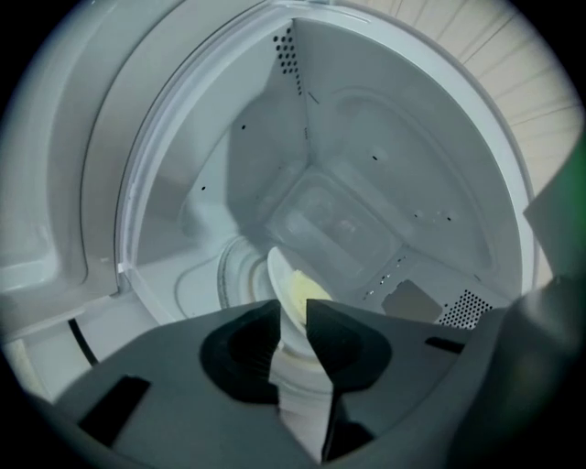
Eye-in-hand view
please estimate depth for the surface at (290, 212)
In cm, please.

28.9 centimetres

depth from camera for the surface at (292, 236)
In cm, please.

30.0 centimetres

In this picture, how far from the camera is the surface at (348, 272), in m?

0.302 metres

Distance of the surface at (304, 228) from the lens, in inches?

11.6 inches

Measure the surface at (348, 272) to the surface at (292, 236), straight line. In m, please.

0.154 metres

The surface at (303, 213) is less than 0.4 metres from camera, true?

yes

